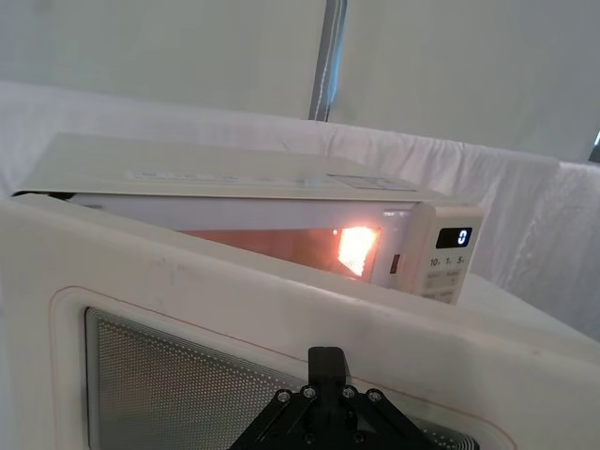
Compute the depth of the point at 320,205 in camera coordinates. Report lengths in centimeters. Depth: 33.4 centimeters.
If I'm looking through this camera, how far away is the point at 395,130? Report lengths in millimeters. About 1043 millimeters from the camera.
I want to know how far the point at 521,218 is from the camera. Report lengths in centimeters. Roughly 101.6 centimeters from the viewpoint.
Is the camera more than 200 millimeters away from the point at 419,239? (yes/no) yes
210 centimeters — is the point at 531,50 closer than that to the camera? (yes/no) yes
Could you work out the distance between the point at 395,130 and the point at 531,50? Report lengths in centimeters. It's about 49.3 centimeters.
